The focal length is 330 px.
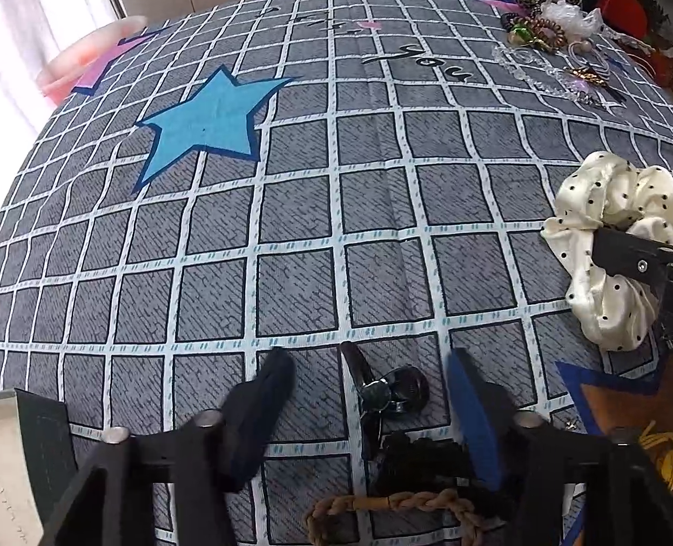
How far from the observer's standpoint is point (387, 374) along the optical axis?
4.59 inches

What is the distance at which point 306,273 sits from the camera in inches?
5.66

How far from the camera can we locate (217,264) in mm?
150

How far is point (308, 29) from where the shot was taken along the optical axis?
0.252 metres

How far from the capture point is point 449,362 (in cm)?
11.5

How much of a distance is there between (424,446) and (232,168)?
0.166 meters

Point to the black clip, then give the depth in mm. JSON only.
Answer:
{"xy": [384, 394], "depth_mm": 110}

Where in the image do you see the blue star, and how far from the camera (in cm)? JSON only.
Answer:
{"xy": [206, 124], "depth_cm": 19.7}

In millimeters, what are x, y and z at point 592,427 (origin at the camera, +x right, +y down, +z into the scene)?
(109, 69, 101)

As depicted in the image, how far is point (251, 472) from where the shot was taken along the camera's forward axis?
7.4 centimetres

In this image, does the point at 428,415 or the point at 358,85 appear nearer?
the point at 428,415

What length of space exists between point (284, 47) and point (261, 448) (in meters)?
0.289

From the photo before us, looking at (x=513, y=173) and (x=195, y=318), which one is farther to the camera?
(x=513, y=173)

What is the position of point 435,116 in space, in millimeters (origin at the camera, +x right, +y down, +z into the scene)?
(59, -96, 182)

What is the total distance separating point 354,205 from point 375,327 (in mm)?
60

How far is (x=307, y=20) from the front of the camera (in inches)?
10.37

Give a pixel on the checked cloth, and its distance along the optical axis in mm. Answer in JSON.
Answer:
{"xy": [310, 203], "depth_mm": 160}

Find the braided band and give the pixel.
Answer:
(393, 536)

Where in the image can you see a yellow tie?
[663, 450]

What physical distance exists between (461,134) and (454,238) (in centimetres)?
7.5

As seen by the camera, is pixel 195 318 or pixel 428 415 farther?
pixel 195 318

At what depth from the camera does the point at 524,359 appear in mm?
119
